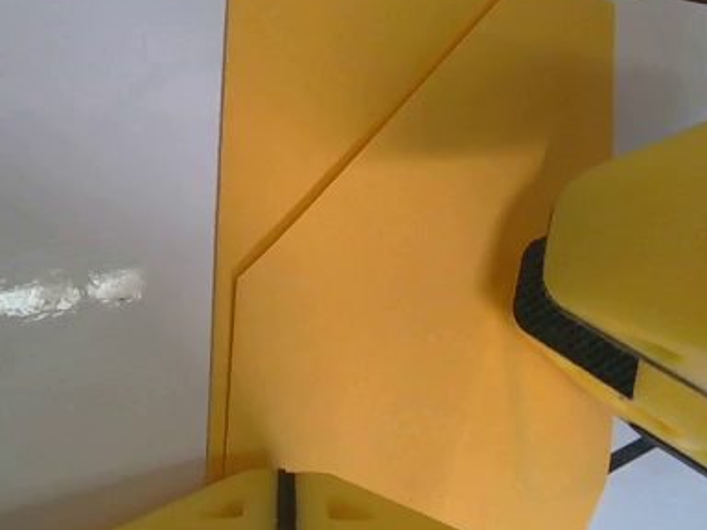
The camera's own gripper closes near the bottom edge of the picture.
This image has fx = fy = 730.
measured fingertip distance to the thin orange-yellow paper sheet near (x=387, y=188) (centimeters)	5
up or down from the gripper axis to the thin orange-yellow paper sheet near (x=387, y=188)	up
